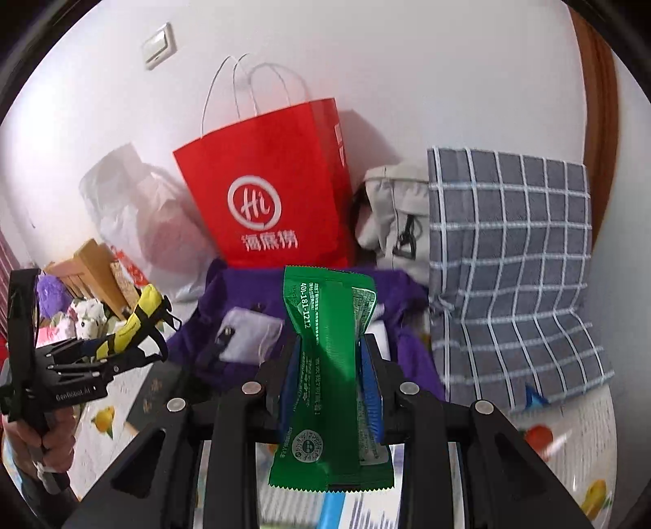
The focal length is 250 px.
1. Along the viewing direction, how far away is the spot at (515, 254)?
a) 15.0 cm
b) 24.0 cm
b) 24.0 cm
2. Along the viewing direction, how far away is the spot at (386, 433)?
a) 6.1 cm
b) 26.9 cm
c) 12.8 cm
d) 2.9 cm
a) 6.1 cm
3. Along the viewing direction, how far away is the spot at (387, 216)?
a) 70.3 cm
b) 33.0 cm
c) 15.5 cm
b) 33.0 cm
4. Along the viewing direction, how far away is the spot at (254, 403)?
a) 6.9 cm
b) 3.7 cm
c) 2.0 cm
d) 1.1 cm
a) 6.9 cm
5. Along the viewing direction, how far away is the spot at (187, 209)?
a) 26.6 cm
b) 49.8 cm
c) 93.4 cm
b) 49.8 cm
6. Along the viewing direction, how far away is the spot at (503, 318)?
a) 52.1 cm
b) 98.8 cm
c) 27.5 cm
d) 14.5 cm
c) 27.5 cm
